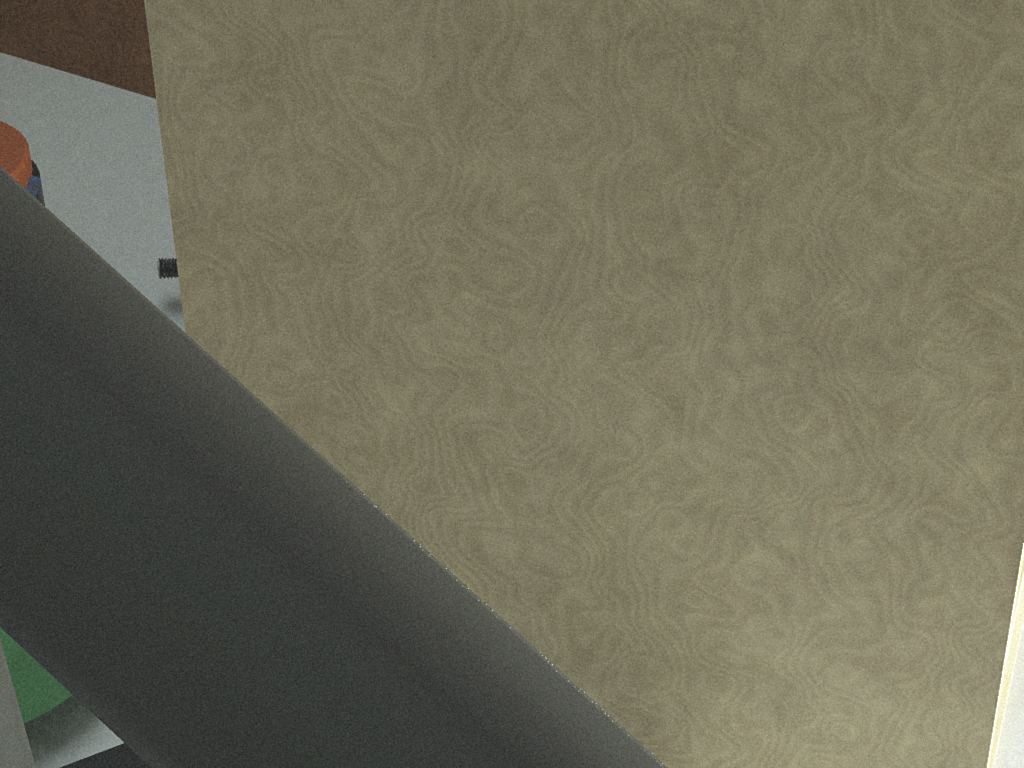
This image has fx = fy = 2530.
Which of point <236, 710> or point <1010, 656> is the shorter distance from the camera?
Answer: Point <236, 710>
Which of point <1003, 762> or point <852, 736> is the shorter distance from the camera?
Answer: Point <852, 736>
Which of point <885, 455> or point <124, 74> is the shorter distance from the camera?
Answer: Point <885, 455>
